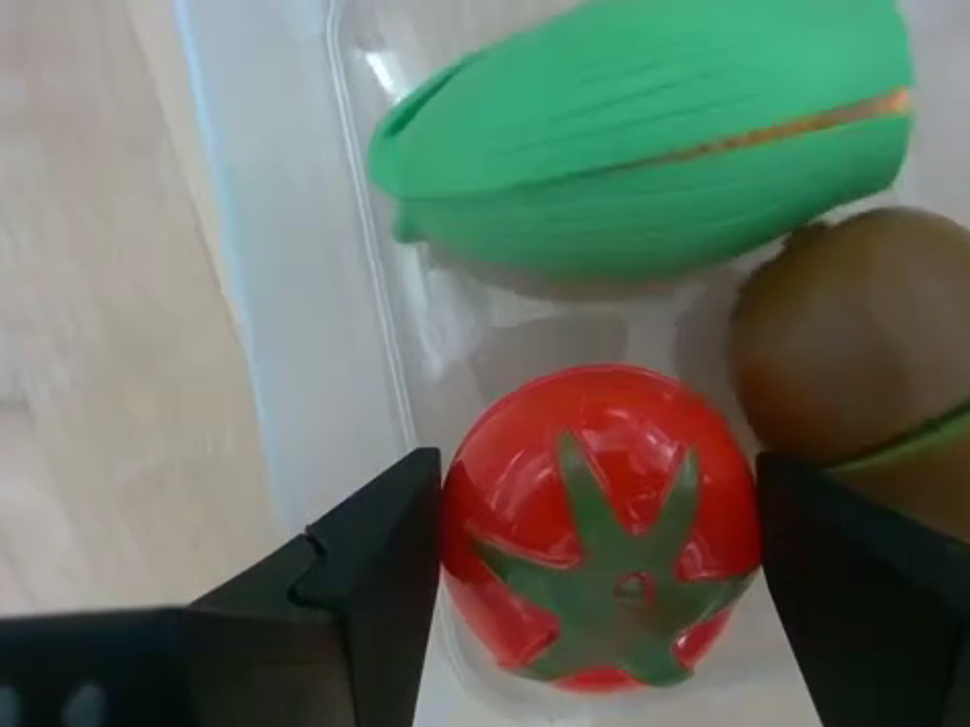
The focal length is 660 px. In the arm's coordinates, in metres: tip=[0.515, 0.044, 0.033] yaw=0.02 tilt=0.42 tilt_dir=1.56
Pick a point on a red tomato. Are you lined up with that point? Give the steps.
Red tomato: pixel (599, 527)
Spot straight below the gripper: (613, 489)
Gap right in the image ≈ -0.003 m
Gap up in the image ≈ -0.004 m
Image right, in the arm's axes = (cos(yaw), sin(yaw)) = (cos(0.02), sin(0.02)) = (1.000, 0.020)
Image up, in the arm's axes = (-sin(yaw), cos(yaw)) = (-0.020, 1.000)
Move = gap right × image right + gap up × image up = -0.003 × (1.000, 0.020) + (-0.004) × (-0.020, 1.000) = (-0.003, -0.004) m
Goal = tip + move = (0.515, 0.044) + (-0.003, -0.004) = (0.512, 0.040) m
Length of the move = √((-0.003)² + (-0.004)²) = 0.005 m
Lined up (within 0.02 m)? 0.005 < 0.02, so yes
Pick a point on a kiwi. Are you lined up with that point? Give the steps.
Kiwi: pixel (915, 378)
Spot straight below the gripper: (613, 489)
Gap right in the image ≈ 0.041 m
Gap up in the image ≈ 0.017 m
Image right, in the arm's axes = (cos(yaw), sin(yaw)) = (cos(0.02), sin(0.02)) = (1.000, 0.020)
Image up, in the arm's axes = (-sin(yaw), cos(yaw)) = (-0.020, 1.000)
Move = gap right × image right + gap up × image up = 0.041 × (1.000, 0.020) + 0.017 × (-0.020, 1.000) = (0.041, 0.018) m
Goal = tip + move = (0.515, 0.044) + (0.041, 0.018) = (0.556, 0.062) m
Length of the move = √(0.041² + 0.018²) = 0.045 m
Lined up (within 0.02 m)? 0.045 ≥ 0.02, so no
